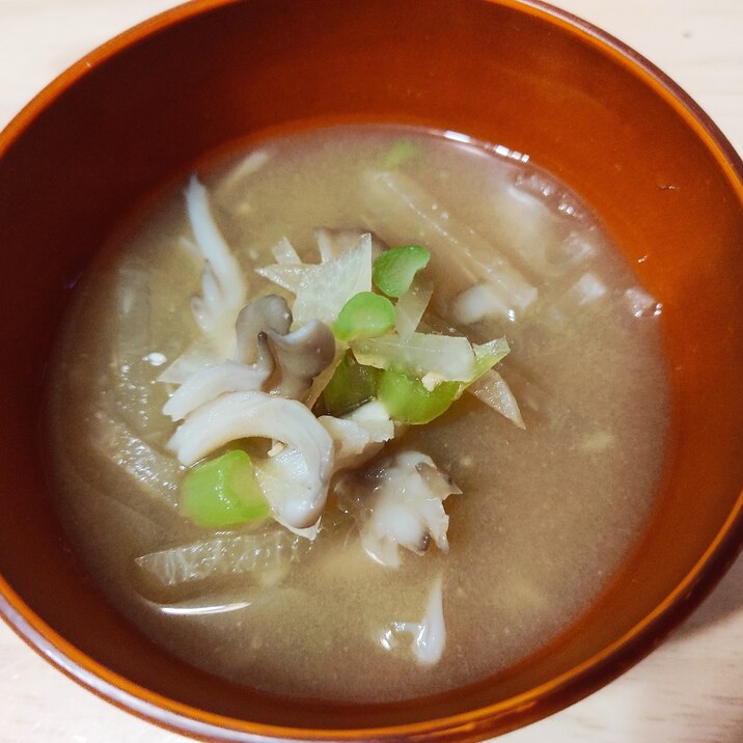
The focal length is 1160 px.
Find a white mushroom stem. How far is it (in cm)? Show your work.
Pixel: (270, 427)
Edges: (197, 410), (330, 474)
Apparent size = √((330 - 197)² + (474 - 410)²) = 148 px
Physical size ≈ 2.1 cm
Distance = focal length × physical size / apparent size = 1160 × 2.1 / 148 = 16.5 cm
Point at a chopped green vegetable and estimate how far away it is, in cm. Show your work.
Pixel: (223, 492)
Edges: (181, 498), (259, 487)
Apparent size = √((259 - 181)² + (498 - 487)²) = 79 px
Physical size ≈ 1.2 cm
Distance = focal length × physical size / apparent size = 1160 × 1.2 / 79 = 17.6 cm
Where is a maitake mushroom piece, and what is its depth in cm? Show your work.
Pixel: (260, 359)
Edges: (163, 407), (325, 326)
Apparent size = √((325 - 163)² + (407 - 326)²) = 181 px
Physical size ≈ 2.7 cm
Distance = focal length × physical size / apparent size = 1160 × 2.7 / 181 = 17.3 cm
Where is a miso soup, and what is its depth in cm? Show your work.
Pixel: (360, 412)
Edges: (53, 474), (659, 354)
Apparent size = √((659 - 53)² + (474 - 354)²) = 618 px
Physical size ≈ 9.5 cm
Distance = focal length × physical size / apparent size = 1160 × 9.5 / 618 = 17.8 cm
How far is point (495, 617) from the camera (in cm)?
17.0
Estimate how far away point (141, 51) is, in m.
0.187
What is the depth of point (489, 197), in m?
0.208
